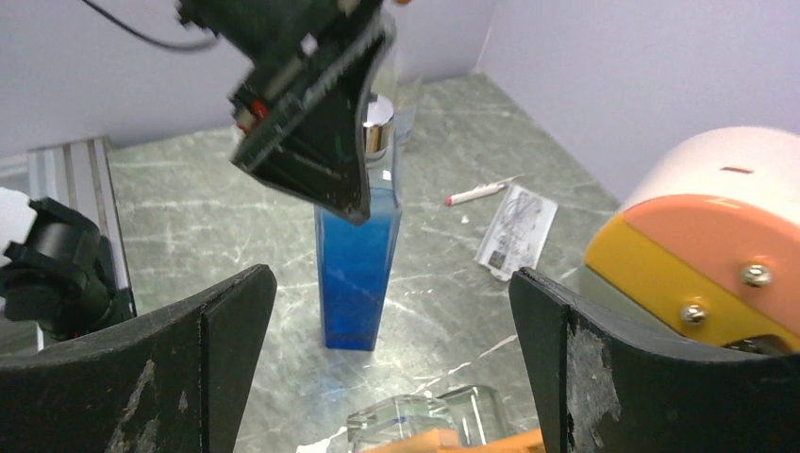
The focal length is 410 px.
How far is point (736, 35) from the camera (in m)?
0.49
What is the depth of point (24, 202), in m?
0.34
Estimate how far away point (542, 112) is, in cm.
77.6
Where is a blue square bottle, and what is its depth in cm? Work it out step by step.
Location: (354, 247)
Edge pixels: (315, 223), (399, 223)
Size in the image = 399 - 315 = 84 px
Actual size ≈ 6.2 cm
Depth = focal length · actual size / size in the image = 410 · 6.2 / 84 = 30.3 cm
